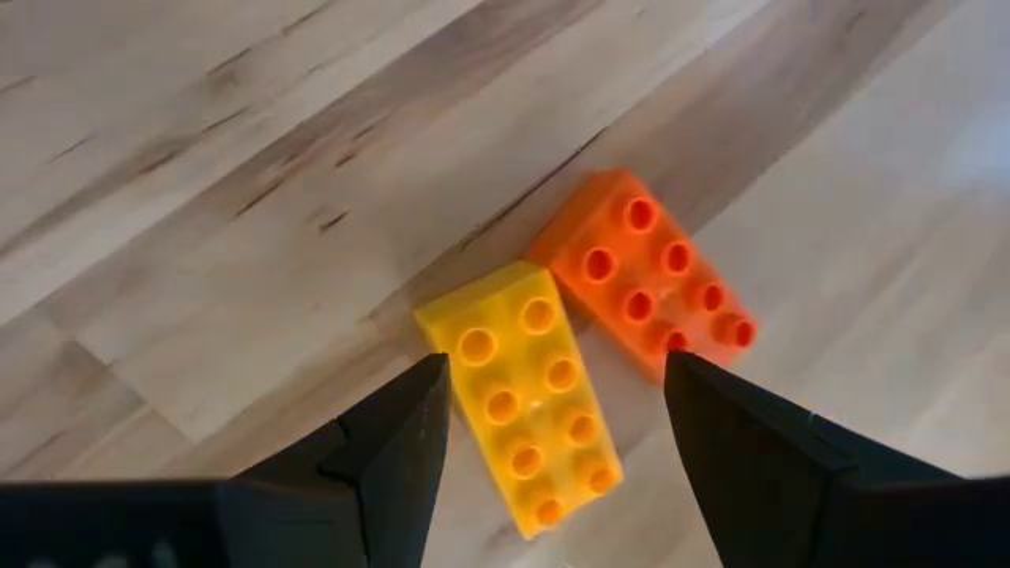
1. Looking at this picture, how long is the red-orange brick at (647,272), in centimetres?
6.6 centimeters
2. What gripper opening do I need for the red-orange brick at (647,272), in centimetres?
3.2 centimeters
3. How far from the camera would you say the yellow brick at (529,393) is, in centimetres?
12.6 centimeters
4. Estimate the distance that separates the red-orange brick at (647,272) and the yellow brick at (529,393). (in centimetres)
4.4 centimeters
